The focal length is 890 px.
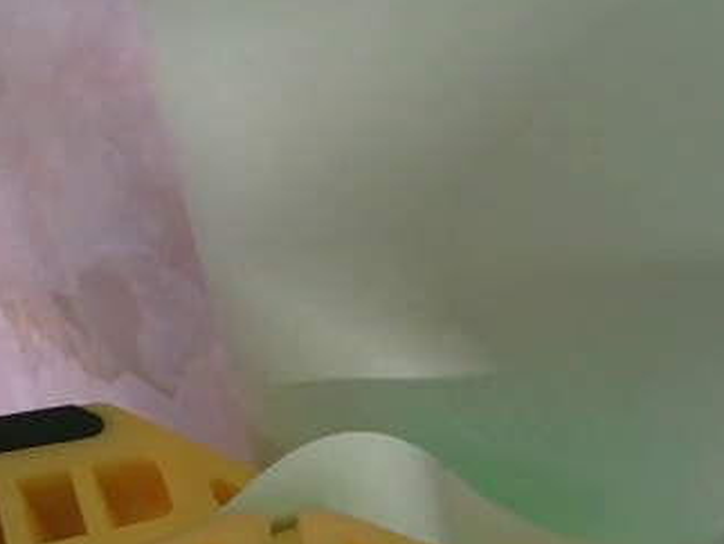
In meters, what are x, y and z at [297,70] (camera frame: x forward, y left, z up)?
(0.111, 0.008, 0.026)

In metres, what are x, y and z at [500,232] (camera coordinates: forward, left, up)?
(0.097, -0.015, 0.004)

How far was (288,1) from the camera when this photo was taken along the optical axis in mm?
108

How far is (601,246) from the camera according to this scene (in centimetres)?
8.9

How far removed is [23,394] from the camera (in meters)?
0.230

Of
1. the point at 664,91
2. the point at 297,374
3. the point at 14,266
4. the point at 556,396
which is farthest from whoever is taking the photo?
the point at 14,266

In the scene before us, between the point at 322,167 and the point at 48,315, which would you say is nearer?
the point at 322,167

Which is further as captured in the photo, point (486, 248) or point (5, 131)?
point (5, 131)

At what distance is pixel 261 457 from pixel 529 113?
0.278 feet

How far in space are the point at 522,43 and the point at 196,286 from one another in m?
0.078

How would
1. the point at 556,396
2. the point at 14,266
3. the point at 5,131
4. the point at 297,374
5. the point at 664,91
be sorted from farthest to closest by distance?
the point at 14,266
the point at 5,131
the point at 297,374
the point at 556,396
the point at 664,91

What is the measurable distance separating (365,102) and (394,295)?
0.081 ft

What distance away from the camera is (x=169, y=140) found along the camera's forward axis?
13.8cm

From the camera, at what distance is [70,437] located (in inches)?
5.02

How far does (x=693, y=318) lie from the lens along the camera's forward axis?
0.278 ft

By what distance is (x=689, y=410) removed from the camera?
0.290 feet

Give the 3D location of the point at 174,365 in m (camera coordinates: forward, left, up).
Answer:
(0.163, 0.035, -0.017)

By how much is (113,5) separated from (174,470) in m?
0.073

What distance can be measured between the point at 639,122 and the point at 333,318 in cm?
5.4

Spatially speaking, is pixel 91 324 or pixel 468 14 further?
pixel 91 324

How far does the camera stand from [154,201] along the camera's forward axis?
148 mm

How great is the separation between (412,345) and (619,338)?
0.029 metres

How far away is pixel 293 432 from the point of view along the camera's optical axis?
0.461ft
